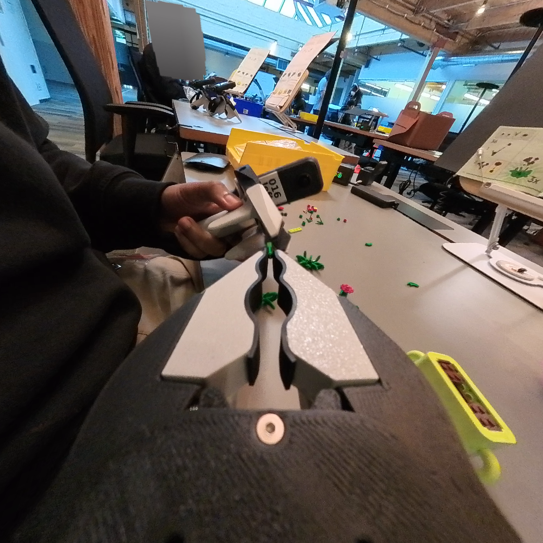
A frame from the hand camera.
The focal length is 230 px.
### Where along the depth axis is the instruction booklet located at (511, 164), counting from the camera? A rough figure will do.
Looking through the camera, the instruction booklet located at (511, 164) is about 407 mm away.

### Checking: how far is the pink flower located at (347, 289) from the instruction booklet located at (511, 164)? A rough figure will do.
The estimated distance from the instruction booklet located at (511, 164) to the pink flower located at (347, 289) is 429 mm.

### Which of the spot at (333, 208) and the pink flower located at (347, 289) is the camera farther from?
Of the pair the spot at (333, 208) and the pink flower located at (347, 289), the one farther out is the spot at (333, 208).

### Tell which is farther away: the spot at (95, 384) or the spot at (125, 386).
Given the spot at (95, 384) and the spot at (125, 386), the farther one from the lens is the spot at (95, 384).

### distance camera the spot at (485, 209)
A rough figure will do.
Looking through the camera, the spot at (485, 209) is about 1903 mm away.

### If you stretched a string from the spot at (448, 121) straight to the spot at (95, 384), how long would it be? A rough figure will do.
Straight-line distance, the spot at (448, 121) to the spot at (95, 384): 2918 mm.

